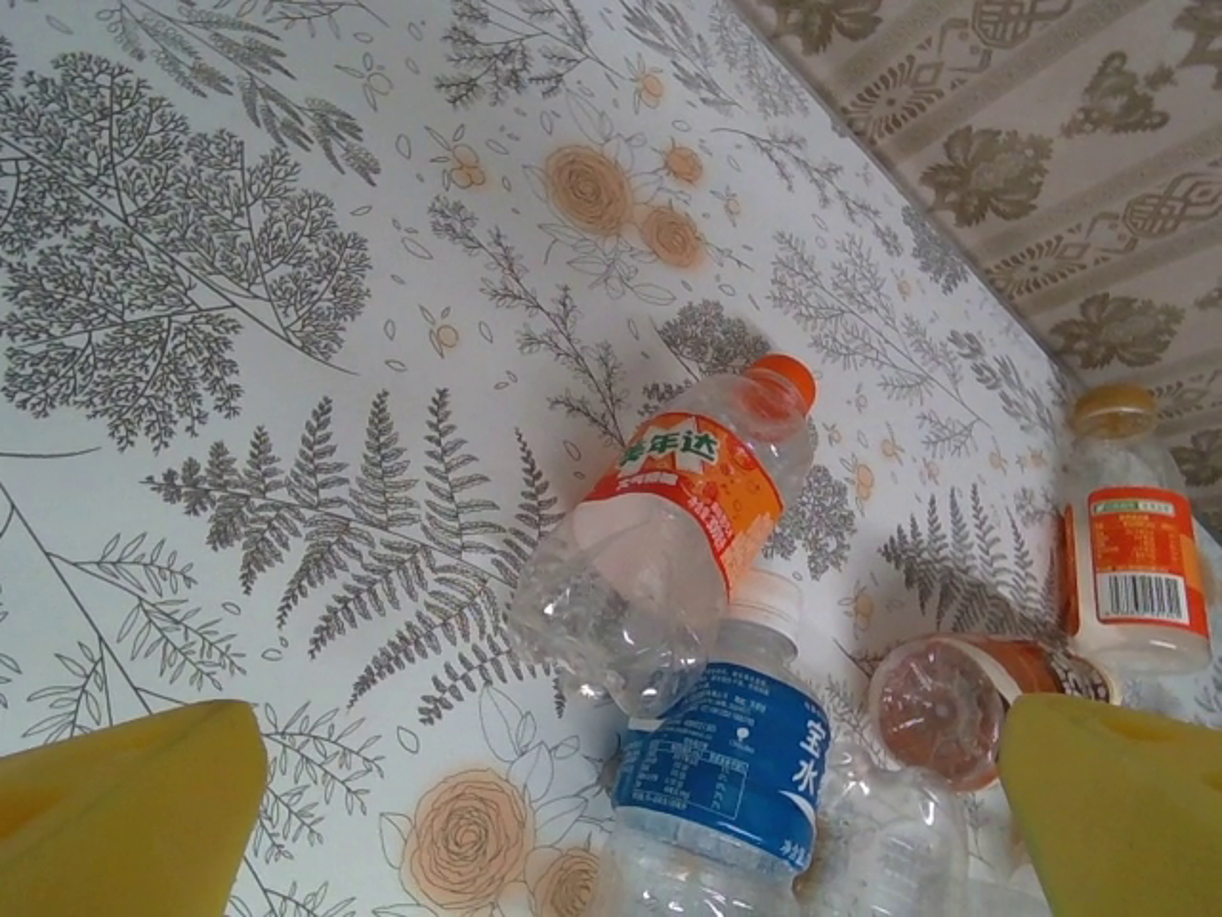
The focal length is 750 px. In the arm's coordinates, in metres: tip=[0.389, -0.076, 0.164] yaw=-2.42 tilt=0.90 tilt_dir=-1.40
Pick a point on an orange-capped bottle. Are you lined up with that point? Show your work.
Orange-capped bottle: at (669, 526)
Going straight down, the gripper lands at: (349, 702)
Gap right in the image ≈ 0.069 m
Gap up in the image ≈ 0.047 m
Image right, in the arm's axes = (cos(yaw), sin(yaw)) = (cos(-2.42), sin(-2.42)) = (-0.751, -0.661)
Image up, in the arm's axes = (-sin(yaw), cos(yaw)) = (0.661, -0.751)
Move = gap right × image right + gap up × image up = 0.069 × (-0.751, -0.661) + 0.047 × (0.661, -0.751) = (-0.021, -0.081) m
New position = tip + move = (0.389, -0.076) + (-0.021, -0.081) = (0.368, -0.157) m
Distance to move = √((-0.021)² + (-0.081)²) = 0.084 m
Lined up (within 0.02 m)? 0.084 ≥ 0.02, so no
